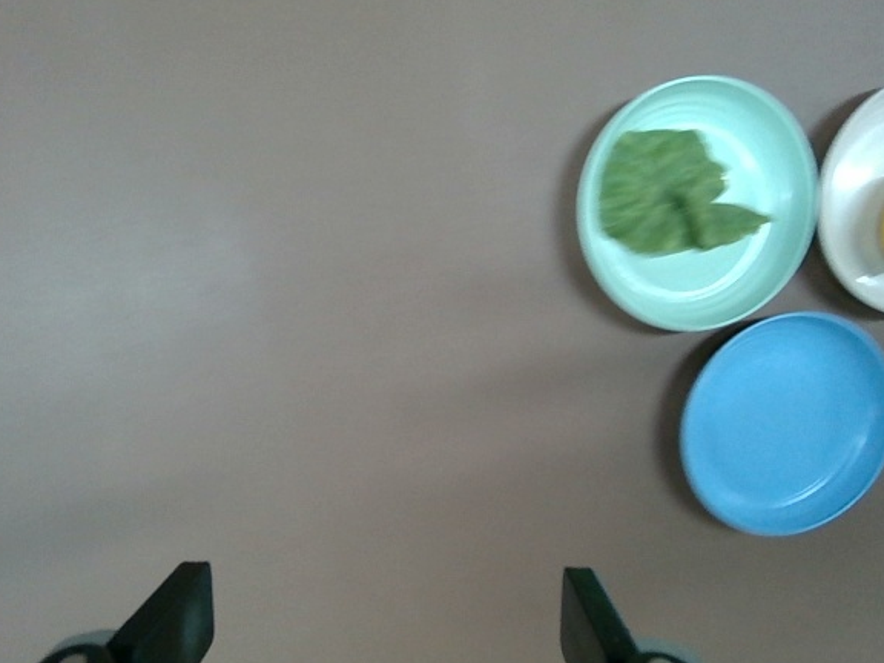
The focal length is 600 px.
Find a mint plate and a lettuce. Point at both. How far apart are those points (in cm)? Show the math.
Mint plate: at (766, 253), depth ≈ 49.1 cm
Lettuce: at (671, 191), depth ≈ 47.5 cm
Gap in the image plane ≈ 9.8 cm
Depth gap = 49.1 - 47.5 = 1.6 cm
Distance = √(gap in the image plane² + depth gap²) = √(9.8² + 1.6²) = 9.9 cm
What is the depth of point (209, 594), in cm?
15.0
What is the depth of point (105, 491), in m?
0.48
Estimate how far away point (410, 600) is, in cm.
52.5
